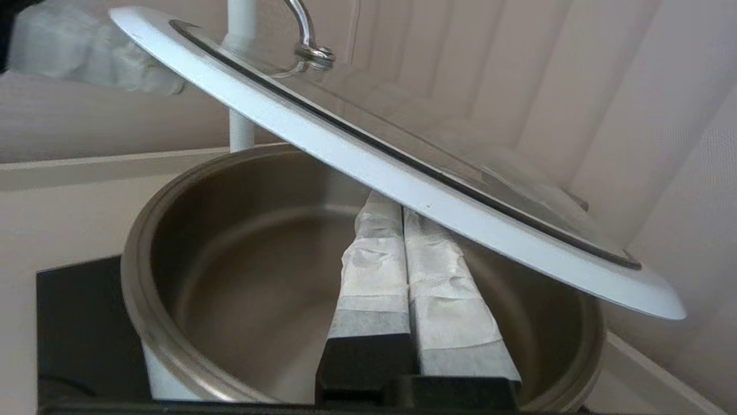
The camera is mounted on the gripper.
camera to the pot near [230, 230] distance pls 354 millimetres.
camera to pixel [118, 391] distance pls 251 millimetres.
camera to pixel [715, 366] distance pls 319 millimetres.
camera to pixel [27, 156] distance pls 470 millimetres.
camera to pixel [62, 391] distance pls 245 millimetres.
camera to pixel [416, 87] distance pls 552 millimetres.
